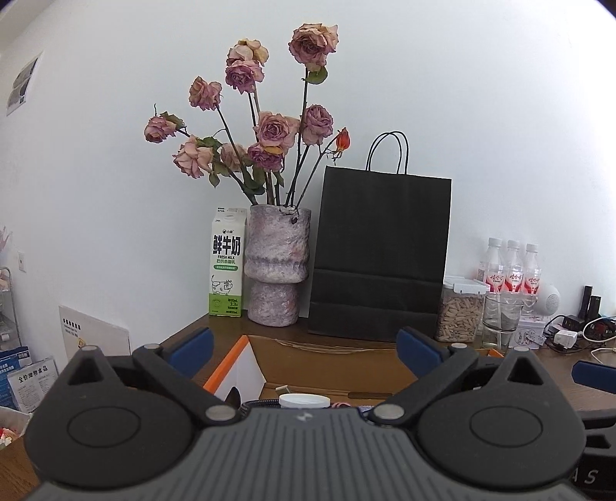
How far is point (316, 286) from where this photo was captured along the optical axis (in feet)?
1.800

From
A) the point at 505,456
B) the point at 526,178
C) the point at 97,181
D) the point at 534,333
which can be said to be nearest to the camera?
the point at 505,456

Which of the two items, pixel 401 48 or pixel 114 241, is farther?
pixel 114 241

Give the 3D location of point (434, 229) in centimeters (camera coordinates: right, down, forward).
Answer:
(24.2, -5.2, 50.4)

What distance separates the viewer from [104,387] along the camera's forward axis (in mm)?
57

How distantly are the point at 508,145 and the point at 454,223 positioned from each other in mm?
273

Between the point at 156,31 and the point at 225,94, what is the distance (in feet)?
1.495

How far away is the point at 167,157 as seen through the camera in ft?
2.257

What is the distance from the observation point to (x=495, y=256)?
560mm

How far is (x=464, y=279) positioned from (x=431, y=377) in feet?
1.940

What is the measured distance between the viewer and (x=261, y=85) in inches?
24.77

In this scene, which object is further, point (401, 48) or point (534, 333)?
point (401, 48)

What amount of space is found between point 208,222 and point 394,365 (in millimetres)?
550

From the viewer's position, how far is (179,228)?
70.2 centimetres

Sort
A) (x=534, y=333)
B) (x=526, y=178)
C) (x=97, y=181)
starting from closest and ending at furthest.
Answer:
(x=534, y=333), (x=526, y=178), (x=97, y=181)

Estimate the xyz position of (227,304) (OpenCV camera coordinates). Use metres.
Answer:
(-0.168, 0.100, 0.599)

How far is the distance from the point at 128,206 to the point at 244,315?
1.599 feet

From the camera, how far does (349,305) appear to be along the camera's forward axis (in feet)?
1.781

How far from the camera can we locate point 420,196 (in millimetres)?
510

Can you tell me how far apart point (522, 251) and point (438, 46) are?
577mm

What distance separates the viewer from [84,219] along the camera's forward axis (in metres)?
0.755

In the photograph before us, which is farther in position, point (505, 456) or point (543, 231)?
point (543, 231)

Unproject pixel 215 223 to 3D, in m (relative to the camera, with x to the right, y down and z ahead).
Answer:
(-0.188, -0.072, 0.581)
